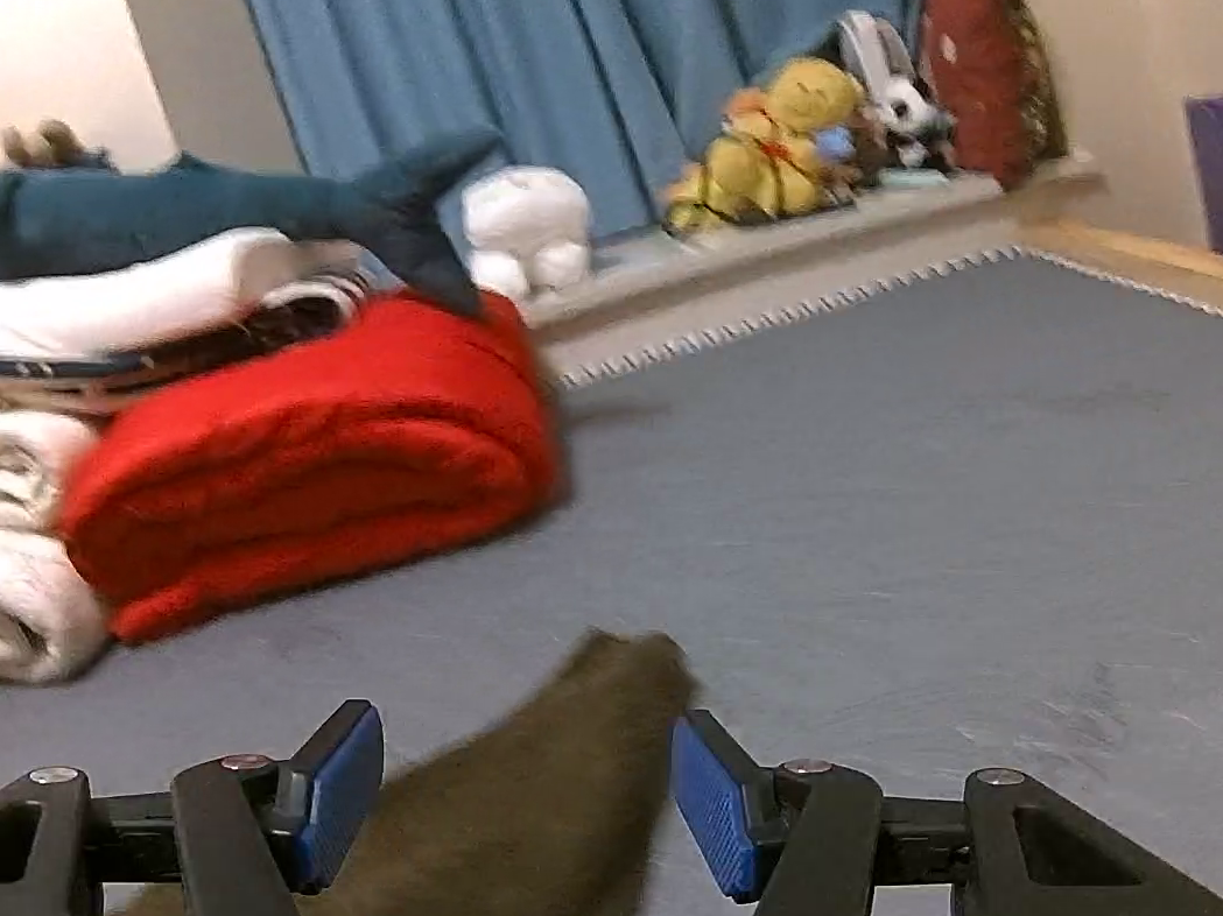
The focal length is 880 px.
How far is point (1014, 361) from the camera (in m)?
0.867
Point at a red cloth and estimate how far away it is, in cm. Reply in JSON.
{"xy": [377, 445], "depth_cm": 88.2}
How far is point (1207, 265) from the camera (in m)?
0.797
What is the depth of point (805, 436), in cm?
89.8
